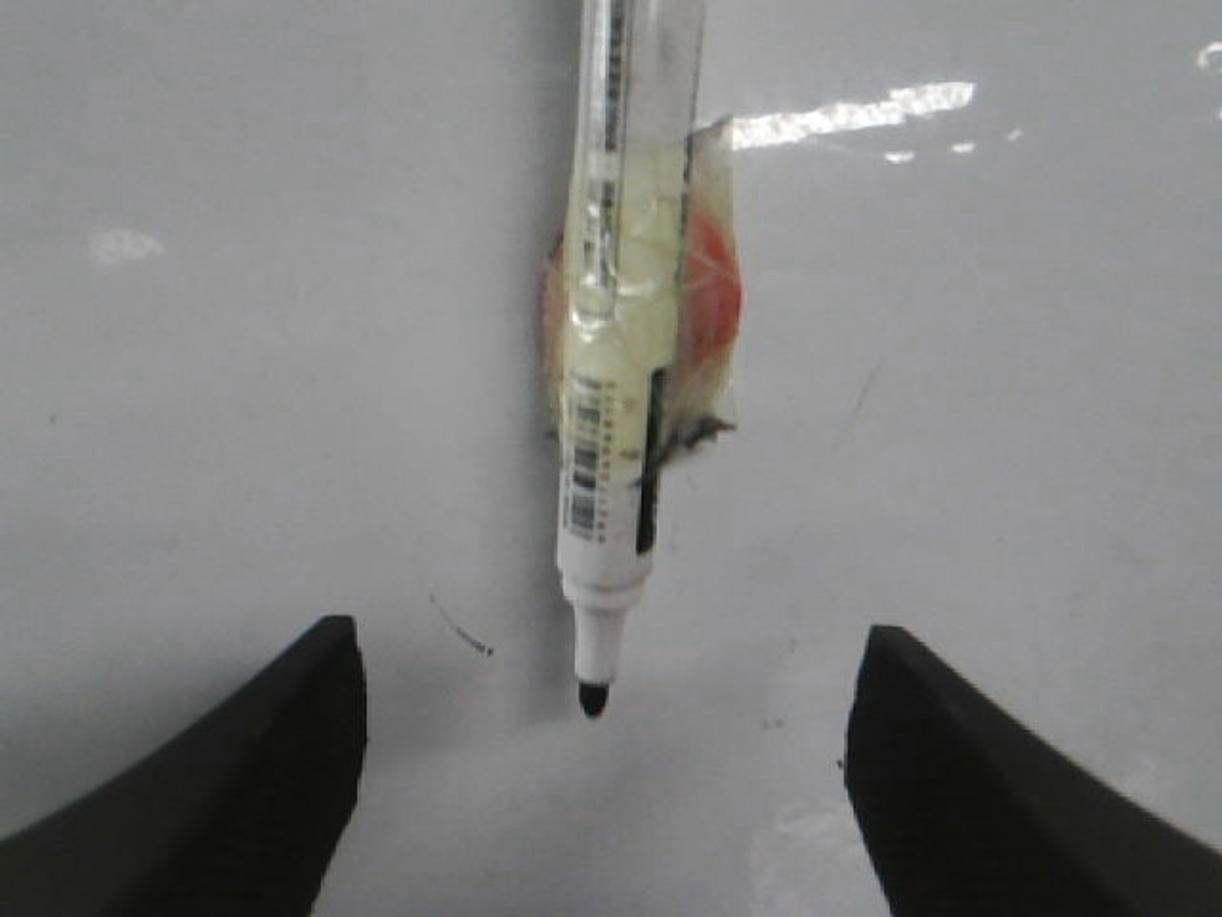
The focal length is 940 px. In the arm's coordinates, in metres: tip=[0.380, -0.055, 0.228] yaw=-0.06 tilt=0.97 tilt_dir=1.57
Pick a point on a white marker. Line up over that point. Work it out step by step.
White marker: at (625, 228)
Spot straight below the gripper: (626, 819)
Gap right in the picture ≈ 0.003 m
Gap up in the picture ≈ 0.050 m
Picture right, in the arm's axes = (cos(yaw), sin(yaw)) = (cos(-0.06), sin(-0.06)) = (0.998, -0.060)
Picture up, in the arm's axes = (-sin(yaw), cos(yaw)) = (0.060, 0.998)
Move = gap right × picture right + gap up × picture up = 0.003 × (0.998, -0.060) + 0.050 × (0.060, 0.998) = (0.006, 0.050) m
New position = tip + move = (0.380, -0.055) + (0.006, 0.050) = (0.386, -0.005) m
Length of the move = √(0.006² + 0.050²) = 0.050 m
Already lined up (within 0.02 m)? 0.050 ≥ 0.02, so no
